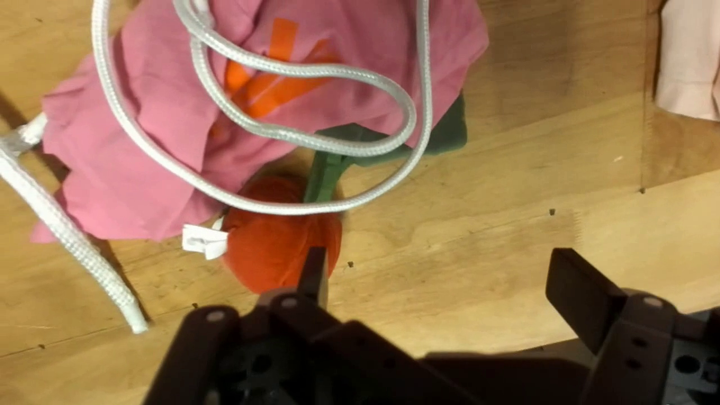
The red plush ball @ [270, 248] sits 23.8 cm from the camera.
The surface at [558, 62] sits 25.8 cm from the camera.
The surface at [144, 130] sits 20.4 cm from the camera.
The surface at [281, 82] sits 19.6 cm from the camera.
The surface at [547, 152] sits 28.8 cm from the camera.
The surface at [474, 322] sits 37.1 cm from the camera.
